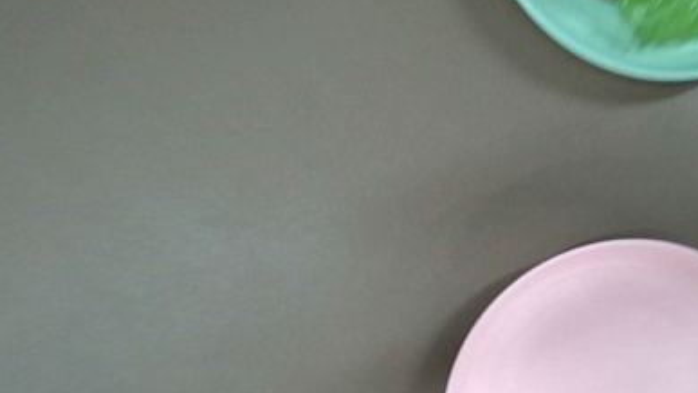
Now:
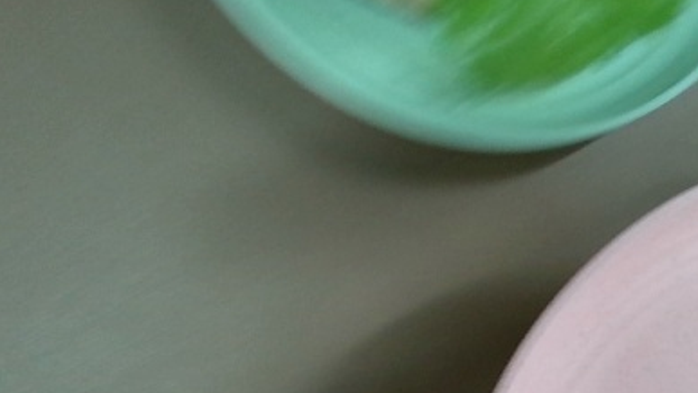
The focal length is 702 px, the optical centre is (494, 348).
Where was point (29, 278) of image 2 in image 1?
[373, 140]
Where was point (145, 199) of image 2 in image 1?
[439, 98]
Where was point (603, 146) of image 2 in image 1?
out of view
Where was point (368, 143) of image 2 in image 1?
[569, 73]
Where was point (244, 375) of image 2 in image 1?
[483, 209]
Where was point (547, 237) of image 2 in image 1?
[673, 141]
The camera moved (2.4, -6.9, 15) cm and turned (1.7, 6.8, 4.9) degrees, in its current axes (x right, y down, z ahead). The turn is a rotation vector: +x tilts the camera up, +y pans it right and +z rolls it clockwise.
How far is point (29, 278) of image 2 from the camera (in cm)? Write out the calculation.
Same point in image 1: (373, 140)
Lens distortion: small
With the camera's turn undone = (373, 140) rotated by (-1.7, -6.8, -4.9) degrees = (269, 172)
Shift in x = 269 - 29 = 240 px
Pixels from centre = 269 - 494 = -225 px
Depth = (focal length * move right - pixels from centre * move ahead) / shift = (702 * 2.4 - (-225) * 15) / 240 = (1684.8 - (-3375)) / 240 = 5059.8 / 240 = 21.1 cm
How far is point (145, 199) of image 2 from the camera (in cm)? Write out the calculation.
Same point in image 1: (439, 98)
Lens distortion: small
With the camera's turn undone = (439, 98) rotated by (-1.7, -6.8, -4.9) degrees = (334, 126)
Shift in x = 334 - 145 = 189 px
Pixels from centre = 334 - 494 = -160 px
Depth = (focal length * move right - pixels from centre * move ahead) / shift = (702 * 2.4 - (-160) * 15) / 189 = (1684.8 - (-2400)) / 189 = 4084.8 / 189 = 21.6 cm
